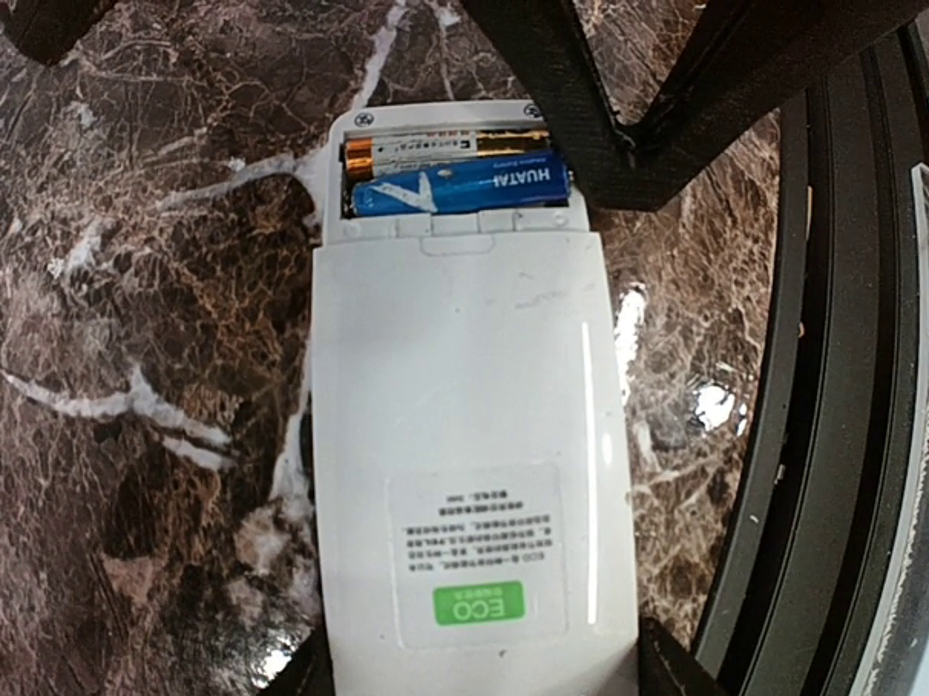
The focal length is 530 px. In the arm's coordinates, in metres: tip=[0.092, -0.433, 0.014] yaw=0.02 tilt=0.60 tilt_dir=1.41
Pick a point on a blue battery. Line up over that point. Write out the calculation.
Blue battery: pixel (523, 180)
Spot straight below the gripper: (490, 648)
Offset right in the image ≈ 0.007 m
Offset up in the image ≈ 0.089 m
Image right, in the arm's axes = (cos(yaw), sin(yaw)) = (cos(0.02), sin(0.02)) = (1.000, 0.020)
Image up, in the arm's axes = (-sin(yaw), cos(yaw)) = (-0.020, 1.000)
Move = offset right · image right + offset up · image up = 0.007 · (1.000, 0.020) + 0.089 · (-0.020, 1.000) = (0.005, 0.089) m
New position = tip + move = (0.092, -0.433) + (0.005, 0.089) = (0.097, -0.344) m
Distance to move = √(0.005² + 0.089²) = 0.089 m
Lined up already (within 0.02 m)? 0.089 ≥ 0.02, so no
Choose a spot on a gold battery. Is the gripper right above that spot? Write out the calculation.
Gold battery: pixel (387, 154)
Spot straight below the gripper: (490, 648)
Offset right in the image ≈ -0.020 m
Offset up in the image ≈ 0.097 m
Image right, in the arm's axes = (cos(yaw), sin(yaw)) = (cos(0.02), sin(0.02)) = (1.000, 0.020)
Image up, in the arm's axes = (-sin(yaw), cos(yaw)) = (-0.020, 1.000)
Move = offset right · image right + offset up · image up = -0.020 · (1.000, 0.020) + 0.097 · (-0.020, 1.000) = (-0.022, 0.097) m
New position = tip + move = (0.092, -0.433) + (-0.022, 0.097) = (0.070, -0.336) m
Distance to move = √((-0.022)² + 0.097²) = 0.099 m
Lined up (within 0.02 m)? 0.099 ≥ 0.02, so no
